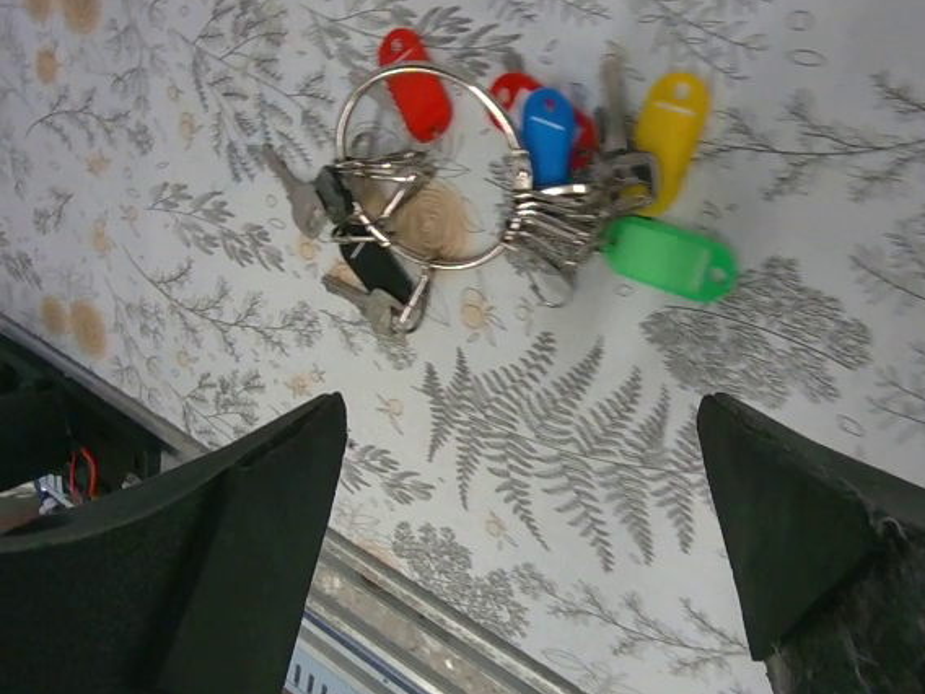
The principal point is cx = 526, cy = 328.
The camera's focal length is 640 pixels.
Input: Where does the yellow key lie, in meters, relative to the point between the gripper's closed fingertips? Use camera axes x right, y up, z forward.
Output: (0.050, 0.089, 0.066)
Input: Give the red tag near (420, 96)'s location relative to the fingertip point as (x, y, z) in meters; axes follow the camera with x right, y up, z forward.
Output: (-0.042, 0.112, 0.108)
